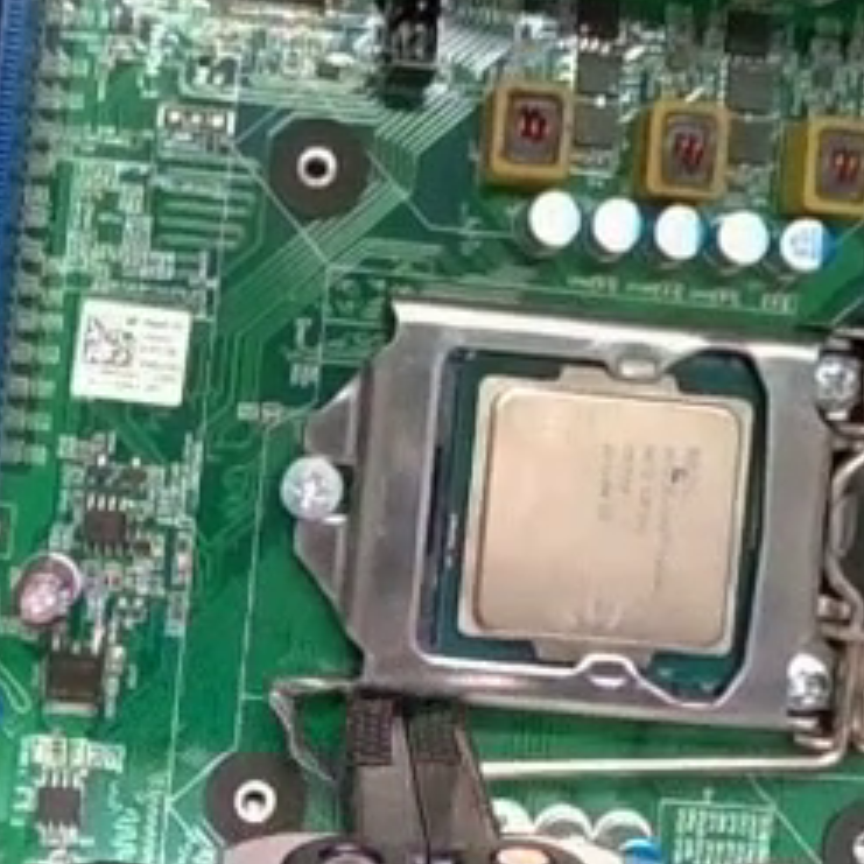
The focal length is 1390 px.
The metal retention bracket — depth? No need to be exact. 16 cm
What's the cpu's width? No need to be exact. 3 cm
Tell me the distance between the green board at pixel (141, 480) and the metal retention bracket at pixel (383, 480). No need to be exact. 3 cm
